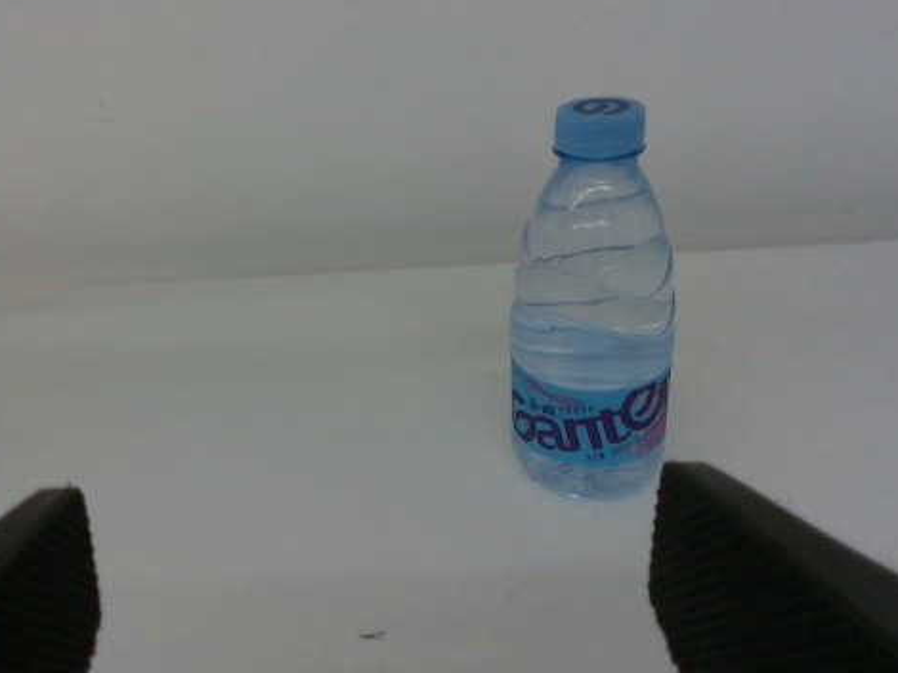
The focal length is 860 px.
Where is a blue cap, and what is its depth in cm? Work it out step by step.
Position in the image: (600, 121)
Edge pixels: (556, 129), (644, 129)
Apparent size = 644 − 556 = 88 px
True size ≈ 3.0 cm
Depth = focal length × true size / apparent size = 860 × 3.0 / 88 = 29.3 cm
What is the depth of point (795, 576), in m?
0.085
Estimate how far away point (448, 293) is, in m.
0.571
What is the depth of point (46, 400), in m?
0.489
